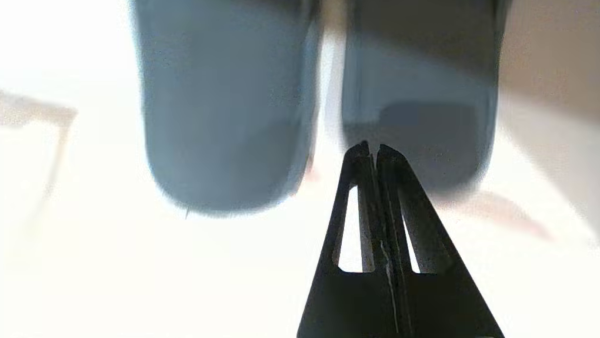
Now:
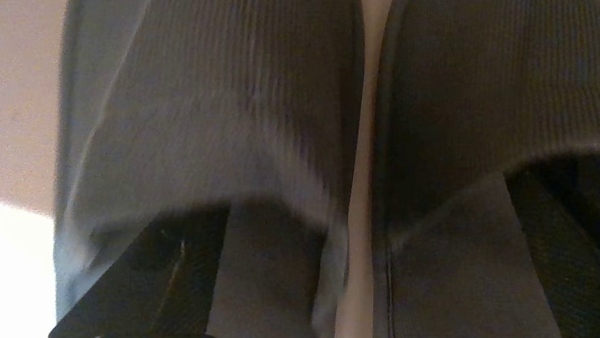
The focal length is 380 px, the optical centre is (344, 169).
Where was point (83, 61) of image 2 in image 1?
out of view
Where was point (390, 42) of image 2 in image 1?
out of view
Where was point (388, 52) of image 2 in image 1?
out of view
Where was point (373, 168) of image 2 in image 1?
out of view
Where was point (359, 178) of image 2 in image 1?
out of view
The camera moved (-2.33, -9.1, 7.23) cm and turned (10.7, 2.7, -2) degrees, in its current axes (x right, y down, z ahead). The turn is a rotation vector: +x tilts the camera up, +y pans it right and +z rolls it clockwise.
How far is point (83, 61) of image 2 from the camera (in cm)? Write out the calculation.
Match in image 1: out of view, so can't triangulate
Depth ≈ 12.2 cm
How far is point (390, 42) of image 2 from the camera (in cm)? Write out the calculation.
Match in image 1: out of view, so can't triangulate
Depth ≈ 13.2 cm
